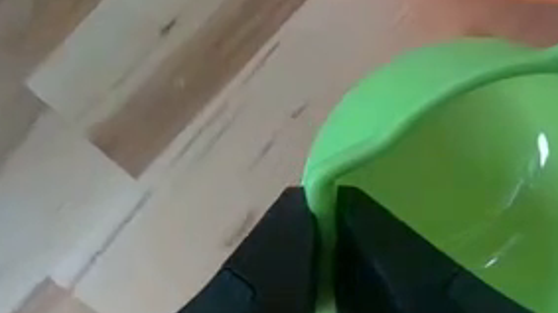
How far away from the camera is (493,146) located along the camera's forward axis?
127 millimetres

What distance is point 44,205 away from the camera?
0.192 meters

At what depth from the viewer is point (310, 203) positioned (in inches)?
3.87

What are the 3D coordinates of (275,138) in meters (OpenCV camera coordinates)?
(-0.001, -0.006, 0.207)

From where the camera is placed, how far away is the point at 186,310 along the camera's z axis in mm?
66

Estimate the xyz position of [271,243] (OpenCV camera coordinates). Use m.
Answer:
(-0.001, 0.011, 0.083)

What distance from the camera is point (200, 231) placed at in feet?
0.682

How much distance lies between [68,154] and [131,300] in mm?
52

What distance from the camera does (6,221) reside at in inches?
7.47

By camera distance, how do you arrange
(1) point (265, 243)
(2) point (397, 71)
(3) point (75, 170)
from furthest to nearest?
1. (3) point (75, 170)
2. (2) point (397, 71)
3. (1) point (265, 243)

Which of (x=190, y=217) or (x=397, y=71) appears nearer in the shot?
(x=397, y=71)

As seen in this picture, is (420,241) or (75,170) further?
(75,170)

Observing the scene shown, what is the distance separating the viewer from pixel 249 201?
21.0 cm

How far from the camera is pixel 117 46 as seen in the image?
186 millimetres

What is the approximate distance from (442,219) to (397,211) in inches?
0.44

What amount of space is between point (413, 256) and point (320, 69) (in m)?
0.131

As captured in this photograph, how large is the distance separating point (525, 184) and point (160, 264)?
0.120 m

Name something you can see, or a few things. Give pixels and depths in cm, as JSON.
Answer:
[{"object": "green measuring cup", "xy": [523, 191], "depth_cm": 13.1}]
